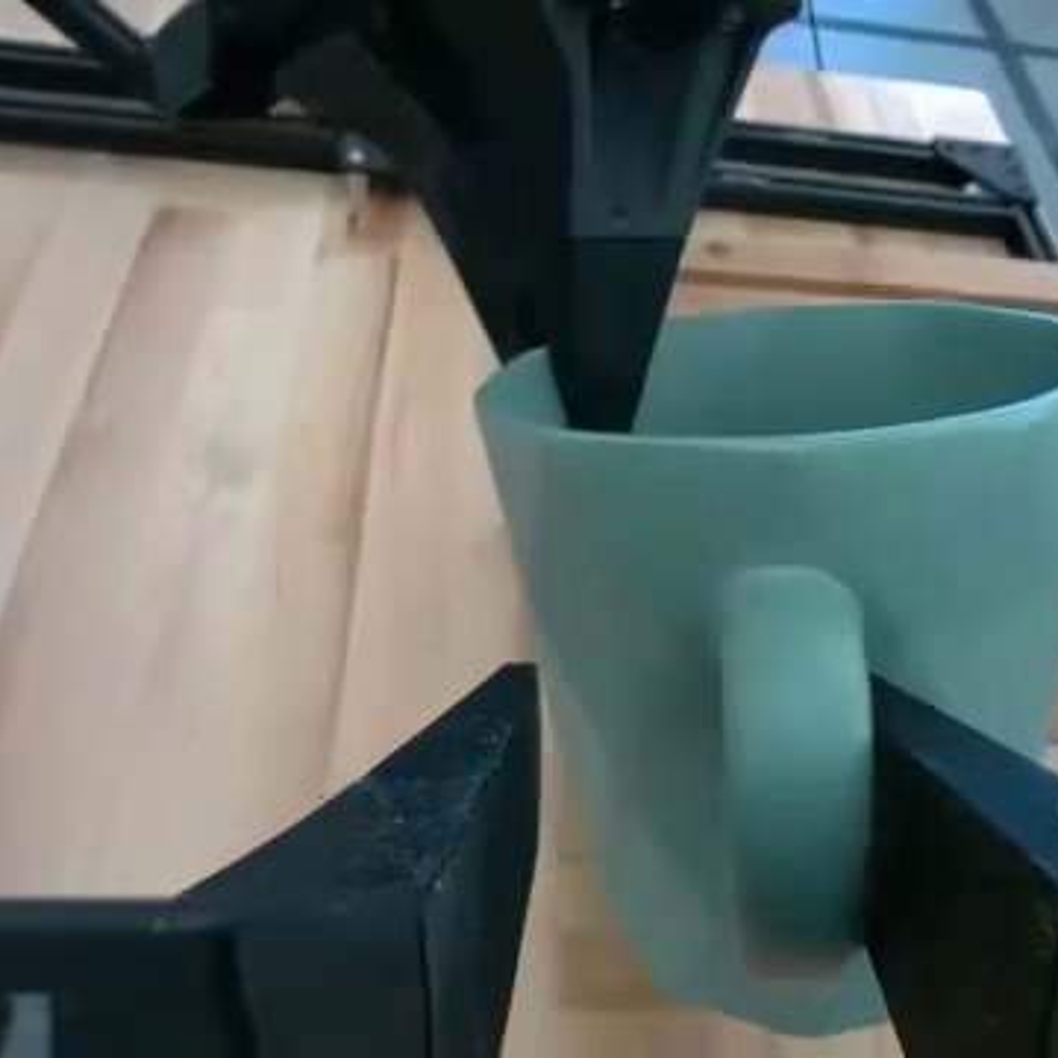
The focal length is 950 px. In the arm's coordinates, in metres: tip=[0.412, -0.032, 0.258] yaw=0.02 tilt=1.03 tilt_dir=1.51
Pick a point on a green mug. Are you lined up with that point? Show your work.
Green mug: at (818, 533)
Going straight down, the gripper lands at: (689, 696)
Offset right in the image: about 0.008 m
Offset up in the image: about 0.007 m
Image right, in the arm's axes = (cos(yaw), sin(yaw)) = (cos(0.02), sin(0.02)) = (1.000, 0.020)
Image up, in the arm's axes = (-sin(yaw), cos(yaw)) = (-0.020, 1.000)
Move = offset right * image right + offset up * image up = 0.008 * (1.000, 0.020) + 0.007 * (-0.020, 1.000) = (0.008, 0.007) m
New position = tip + move = (0.412, -0.032) + (0.008, 0.007) = (0.420, -0.025) m
Distance to move = sqrt(0.008^2 + 0.007^2) = 0.011 m
Lined up (within 0.02 m)? 0.011 < 0.02, so yes
